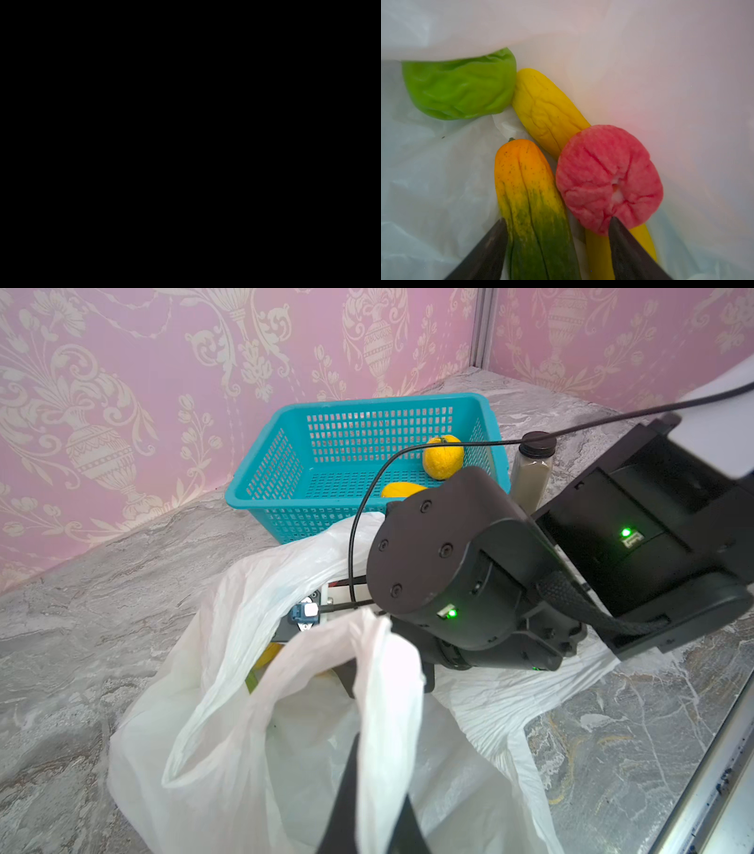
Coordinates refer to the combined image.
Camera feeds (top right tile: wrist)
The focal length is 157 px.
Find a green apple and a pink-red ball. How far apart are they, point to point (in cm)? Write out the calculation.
Green apple: pixel (460, 87), depth ≈ 10.4 cm
Pink-red ball: pixel (607, 176), depth ≈ 9.0 cm
Gap in the image plane ≈ 10.7 cm
Depth gap = 10.4 - 9.0 = 1.4 cm
Distance = sqrt(gap in the image plane^2 + depth gap^2) = sqrt(10.7^2 + 1.4^2) = 10.8 cm
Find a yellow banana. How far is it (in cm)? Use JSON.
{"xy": [547, 109], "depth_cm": 14.2}
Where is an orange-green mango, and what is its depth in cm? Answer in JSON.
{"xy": [525, 194], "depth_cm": 10.7}
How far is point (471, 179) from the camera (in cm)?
12.8
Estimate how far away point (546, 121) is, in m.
0.14
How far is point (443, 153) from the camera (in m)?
0.12
